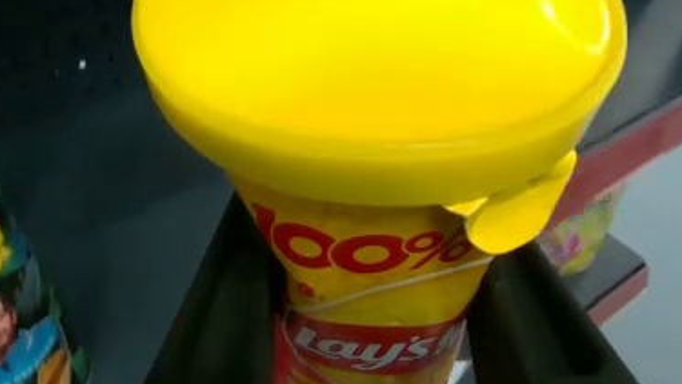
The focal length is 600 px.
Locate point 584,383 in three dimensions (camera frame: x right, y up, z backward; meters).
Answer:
(0.032, -0.025, -0.076)

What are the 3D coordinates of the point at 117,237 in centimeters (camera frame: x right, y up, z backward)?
(-15.5, -3.2, -40.3)

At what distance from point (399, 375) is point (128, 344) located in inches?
10.79

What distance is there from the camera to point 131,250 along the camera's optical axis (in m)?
0.40

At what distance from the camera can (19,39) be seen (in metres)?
0.46

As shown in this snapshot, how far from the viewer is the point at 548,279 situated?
94 millimetres

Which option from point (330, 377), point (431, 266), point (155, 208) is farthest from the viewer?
point (155, 208)

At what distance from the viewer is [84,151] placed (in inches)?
18.51

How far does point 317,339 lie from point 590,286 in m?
0.92

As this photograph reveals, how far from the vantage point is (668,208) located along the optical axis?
1793mm

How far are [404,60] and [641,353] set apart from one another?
1598 millimetres

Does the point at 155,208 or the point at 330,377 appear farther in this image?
the point at 155,208

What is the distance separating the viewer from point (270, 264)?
9.5 cm

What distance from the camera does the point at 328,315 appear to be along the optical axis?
9.6 centimetres

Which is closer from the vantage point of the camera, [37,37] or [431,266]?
[431,266]

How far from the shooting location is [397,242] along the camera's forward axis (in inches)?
3.10

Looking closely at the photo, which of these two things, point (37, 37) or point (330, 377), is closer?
point (330, 377)

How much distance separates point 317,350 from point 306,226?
0.116ft

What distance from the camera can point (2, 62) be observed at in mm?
464

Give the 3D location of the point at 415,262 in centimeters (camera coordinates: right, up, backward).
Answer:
(1.0, -1.0, -8.3)

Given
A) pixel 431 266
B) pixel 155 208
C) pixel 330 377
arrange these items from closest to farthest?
pixel 431 266
pixel 330 377
pixel 155 208

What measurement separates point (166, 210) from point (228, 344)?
36.1 cm

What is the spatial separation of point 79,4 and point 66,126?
0.10 m
